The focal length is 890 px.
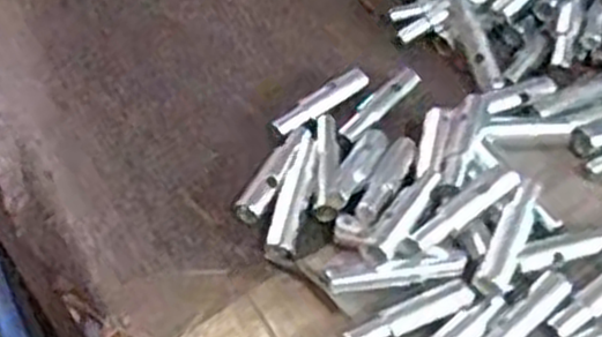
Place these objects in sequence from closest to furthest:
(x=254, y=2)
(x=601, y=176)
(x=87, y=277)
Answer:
(x=87, y=277), (x=601, y=176), (x=254, y=2)

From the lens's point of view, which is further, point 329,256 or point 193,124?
point 193,124

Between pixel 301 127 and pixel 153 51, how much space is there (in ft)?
0.291

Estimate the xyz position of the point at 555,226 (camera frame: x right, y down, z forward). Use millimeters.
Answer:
(99, 23, 359)

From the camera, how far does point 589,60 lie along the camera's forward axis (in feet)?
1.397

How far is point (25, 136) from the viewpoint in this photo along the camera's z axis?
1.190 ft

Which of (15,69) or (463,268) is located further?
(15,69)

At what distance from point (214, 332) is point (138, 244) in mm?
51

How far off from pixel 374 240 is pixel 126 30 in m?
0.175

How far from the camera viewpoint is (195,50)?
42.7 cm

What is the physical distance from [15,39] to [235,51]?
10.5 cm

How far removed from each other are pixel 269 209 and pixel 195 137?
0.062 m

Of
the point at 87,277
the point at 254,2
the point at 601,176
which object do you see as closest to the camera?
the point at 87,277

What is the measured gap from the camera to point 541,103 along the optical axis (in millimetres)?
402

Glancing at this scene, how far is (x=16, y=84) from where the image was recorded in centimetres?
37.9

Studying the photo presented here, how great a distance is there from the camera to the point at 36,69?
39.3 centimetres

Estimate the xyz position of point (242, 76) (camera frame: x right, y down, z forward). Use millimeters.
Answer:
(-28, -44, 422)

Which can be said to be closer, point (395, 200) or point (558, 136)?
point (395, 200)

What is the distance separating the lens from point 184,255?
34.6cm

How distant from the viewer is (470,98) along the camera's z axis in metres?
0.384

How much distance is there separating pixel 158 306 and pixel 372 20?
19.1 centimetres

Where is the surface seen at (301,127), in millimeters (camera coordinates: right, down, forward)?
(0, -18, 385)

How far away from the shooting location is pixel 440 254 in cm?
34.2
